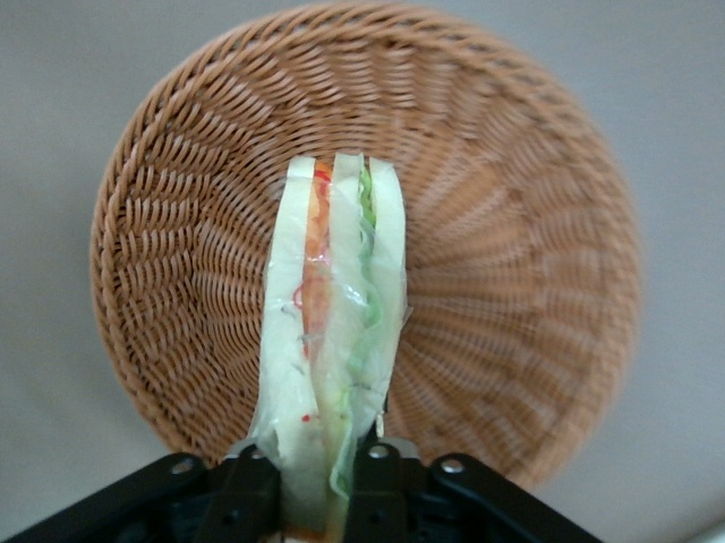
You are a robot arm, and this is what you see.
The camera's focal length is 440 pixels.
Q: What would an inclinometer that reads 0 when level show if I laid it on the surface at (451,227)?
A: 2°.
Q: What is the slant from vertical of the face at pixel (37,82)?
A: 90°.
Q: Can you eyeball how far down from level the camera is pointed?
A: 75°.
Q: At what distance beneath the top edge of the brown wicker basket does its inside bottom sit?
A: 5 cm.
